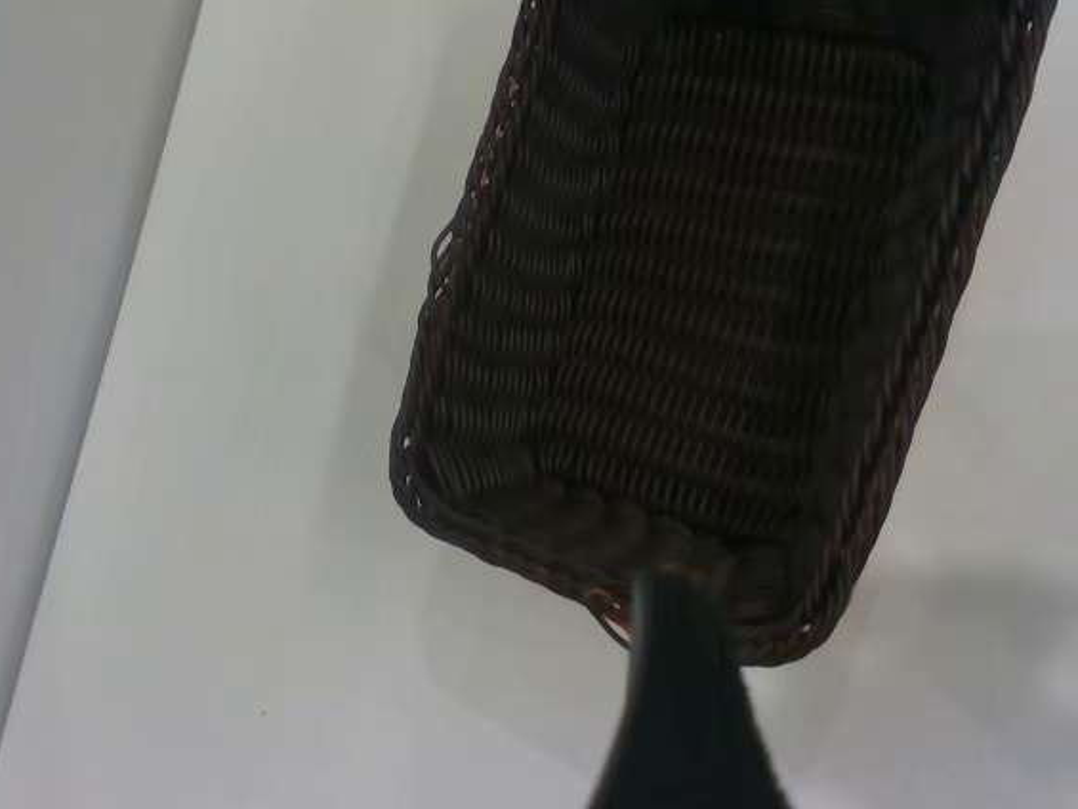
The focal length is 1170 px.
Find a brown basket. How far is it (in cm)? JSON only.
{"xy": [706, 250], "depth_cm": 57.7}
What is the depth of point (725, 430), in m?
0.562
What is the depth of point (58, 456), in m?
0.703
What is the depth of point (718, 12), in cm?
58.9
